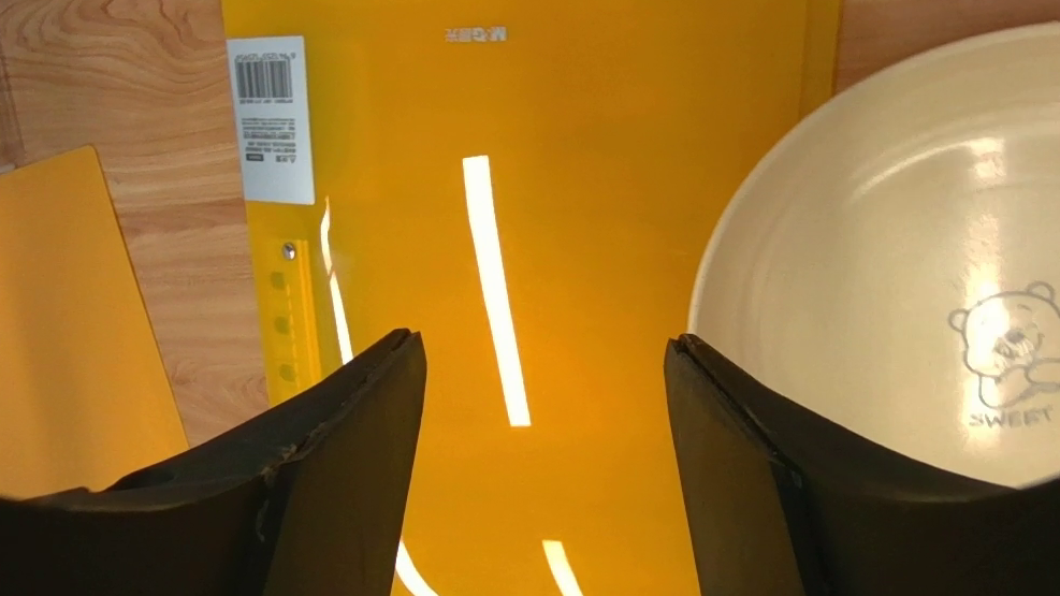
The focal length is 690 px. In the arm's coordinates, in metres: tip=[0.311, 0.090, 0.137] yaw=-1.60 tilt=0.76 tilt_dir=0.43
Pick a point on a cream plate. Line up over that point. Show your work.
Cream plate: at (968, 280)
Where the gripper would land: (669, 241)
Offset right in the image ≈ 0.095 m
Offset up in the image ≈ -0.003 m
Image right, in the arm's axes = (cos(yaw), sin(yaw)) = (cos(-1.60), sin(-1.60)) = (-0.029, -1.000)
Image up, in the arm's axes = (-sin(yaw), cos(yaw)) = (1.000, -0.029)
Move = offset right * image right + offset up * image up = 0.095 * (-0.029, -1.000) + (-0.003) * (1.000, -0.029) = (-0.006, -0.095) m
Goal = tip + move = (0.311, 0.090) + (-0.006, -0.095) = (0.305, -0.005) m
Length of the move = sqrt((-0.006)^2 + (-0.095)^2) = 0.095 m
Already lined up (within 0.02 m)? 0.095 >= 0.02, so no
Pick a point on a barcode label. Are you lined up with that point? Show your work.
Barcode label: at (272, 122)
Where the gripper would land: (669, 241)
Offset right in the image ≈ -0.170 m
Offset up in the image ≈ 0.044 m
Image right, in the arm's axes = (cos(yaw), sin(yaw)) = (cos(-1.60), sin(-1.60)) = (-0.029, -1.000)
Image up, in the arm's axes = (-sin(yaw), cos(yaw)) = (1.000, -0.029)
Move = offset right * image right + offset up * image up = -0.170 * (-0.029, -1.000) + 0.044 * (1.000, -0.029) = (0.049, 0.169) m
Goal = tip + move = (0.311, 0.090) + (0.049, 0.169) = (0.360, 0.259) m
Length of the move = sqrt(0.049^2 + 0.169^2) = 0.176 m
Lined up (within 0.02 m)? 0.176 >= 0.02, so no
